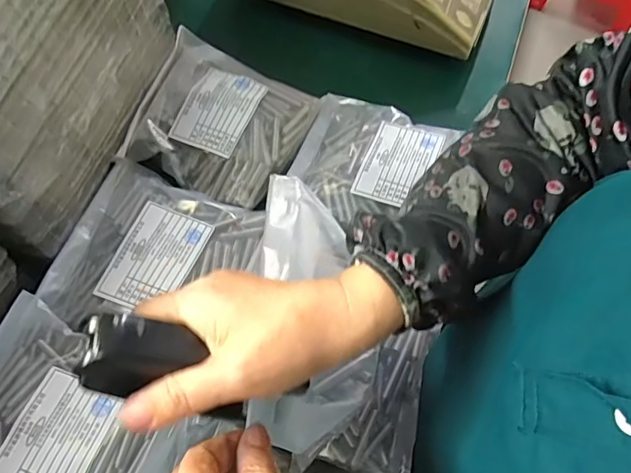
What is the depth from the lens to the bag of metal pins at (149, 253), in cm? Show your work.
Edge pixels: (89, 206), (254, 269)
True size across the line of sight ≈ 16.5 cm
Size in the image = √((254 − 89)² + (269 − 206)²) = 177 px
Focal length ≈ 500 px
Distance from the camera = focal length × true size / size in the image = 500 × 16.5 / 177 = 46.6 cm
